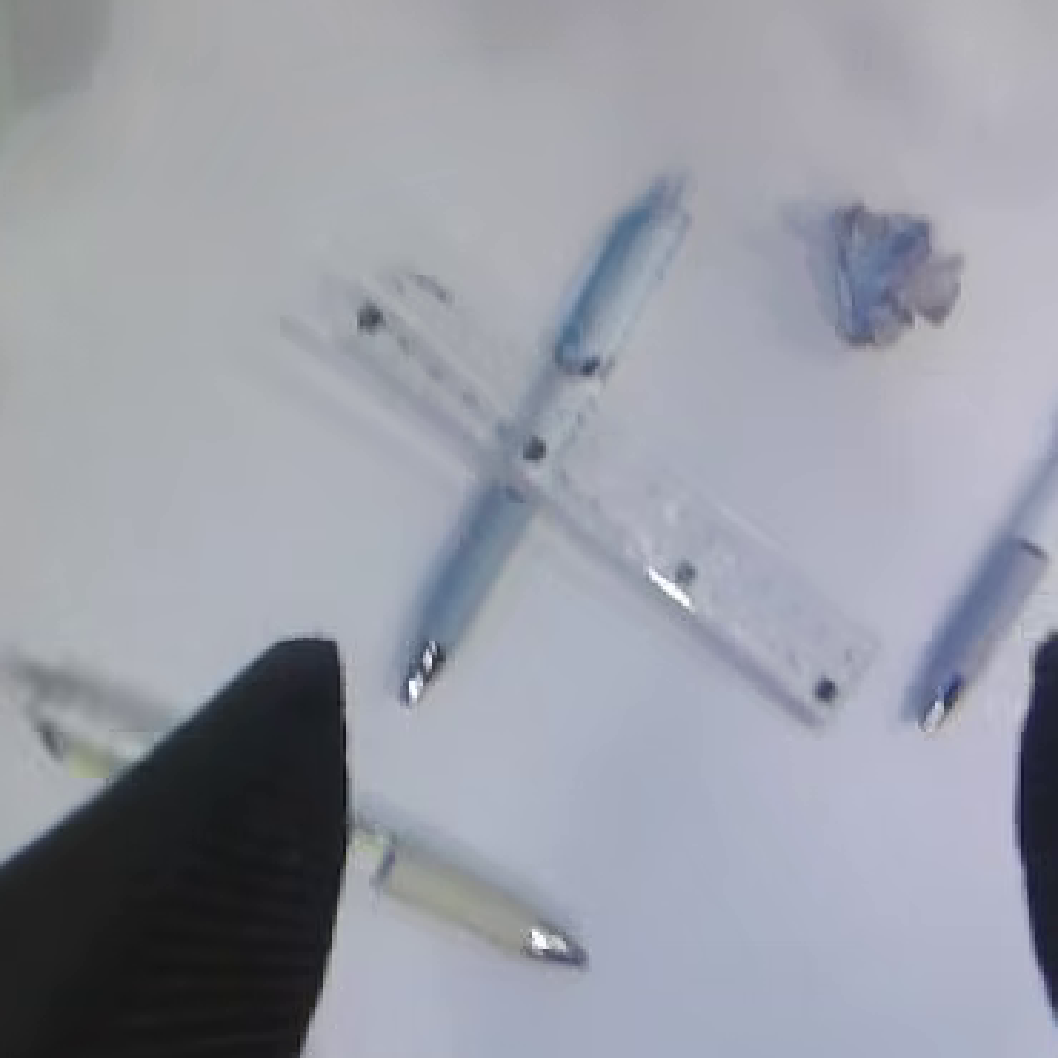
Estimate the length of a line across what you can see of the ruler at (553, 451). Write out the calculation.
Actual size ≈ 16.6 cm
Opposite edges: (328, 283), (859, 681)
Size in pixels = √((859 - 328)² + (681 - 283)²) = 664 px
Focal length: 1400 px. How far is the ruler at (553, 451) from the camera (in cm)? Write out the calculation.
Distance = focal length × actual size / size in pixels = 1400 × 16.6 / 664 = 35.0 cm
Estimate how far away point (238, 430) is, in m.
0.326
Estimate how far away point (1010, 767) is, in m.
0.370
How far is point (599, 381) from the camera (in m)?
0.342
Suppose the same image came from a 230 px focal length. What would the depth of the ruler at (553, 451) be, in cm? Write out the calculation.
Distance = focal length × actual size / size in pixels = 230 × 16.6 / 664 = 5.8 cm
